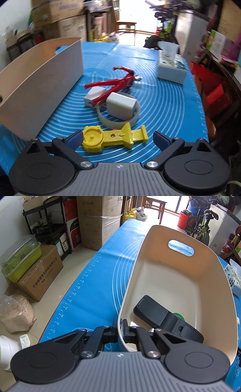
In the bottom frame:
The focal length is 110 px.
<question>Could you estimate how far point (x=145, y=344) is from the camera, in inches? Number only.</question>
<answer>2.7</answer>
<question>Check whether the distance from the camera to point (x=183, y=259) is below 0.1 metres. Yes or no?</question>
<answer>no</answer>
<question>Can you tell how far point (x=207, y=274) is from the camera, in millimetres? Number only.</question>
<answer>248</answer>
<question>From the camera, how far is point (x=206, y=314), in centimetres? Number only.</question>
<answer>21.6</answer>
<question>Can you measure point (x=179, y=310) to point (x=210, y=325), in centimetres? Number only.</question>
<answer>8.8</answer>
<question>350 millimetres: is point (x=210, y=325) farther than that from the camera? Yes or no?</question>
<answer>no</answer>
